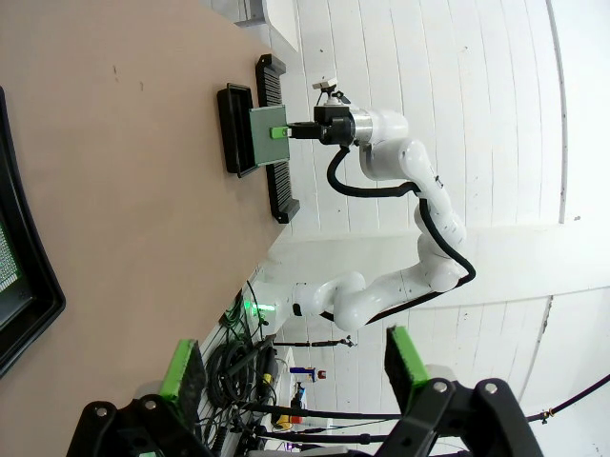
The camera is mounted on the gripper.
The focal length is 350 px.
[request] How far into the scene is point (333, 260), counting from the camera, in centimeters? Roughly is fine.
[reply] Looks like 219 cm.
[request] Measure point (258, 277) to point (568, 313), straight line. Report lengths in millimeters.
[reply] approx 2360 mm
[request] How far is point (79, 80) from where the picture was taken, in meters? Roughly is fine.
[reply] Approximately 0.28 m.
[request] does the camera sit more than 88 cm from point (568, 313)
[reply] yes
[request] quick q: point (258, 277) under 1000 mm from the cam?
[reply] no
